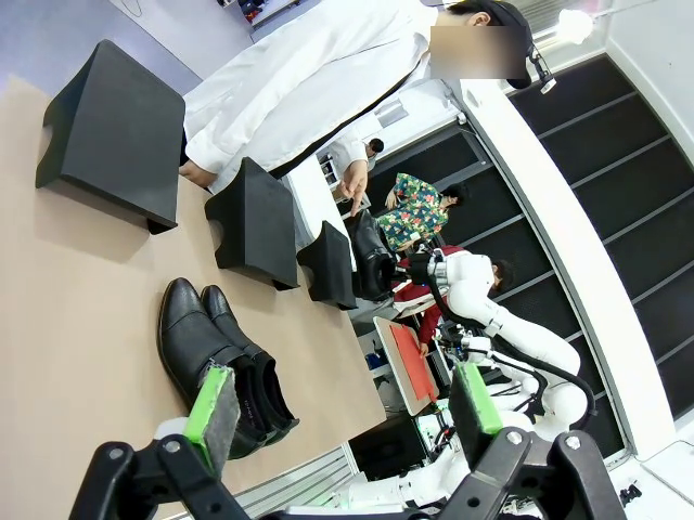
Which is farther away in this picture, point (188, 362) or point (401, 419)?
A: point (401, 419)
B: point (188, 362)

A

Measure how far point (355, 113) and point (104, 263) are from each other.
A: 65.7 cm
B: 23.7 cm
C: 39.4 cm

A

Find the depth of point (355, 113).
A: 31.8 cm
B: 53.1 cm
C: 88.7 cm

C

